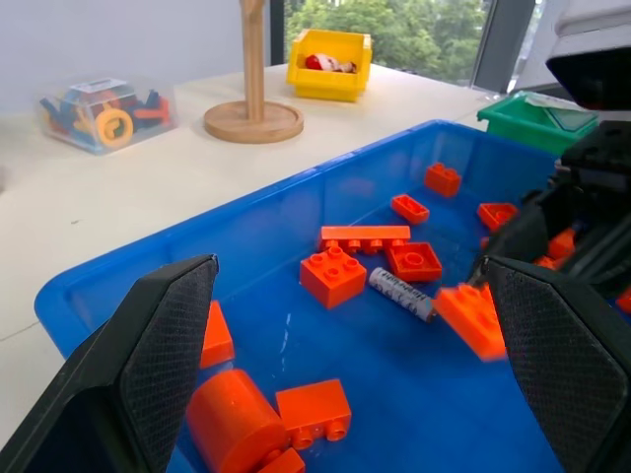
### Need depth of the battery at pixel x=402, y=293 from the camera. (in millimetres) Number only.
242

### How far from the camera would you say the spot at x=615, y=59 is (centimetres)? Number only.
12.7

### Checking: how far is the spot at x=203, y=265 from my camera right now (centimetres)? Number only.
9.3

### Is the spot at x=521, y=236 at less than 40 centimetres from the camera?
Yep

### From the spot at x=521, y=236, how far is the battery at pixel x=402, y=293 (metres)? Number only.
0.085

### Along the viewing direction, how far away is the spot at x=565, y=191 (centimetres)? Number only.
18.0

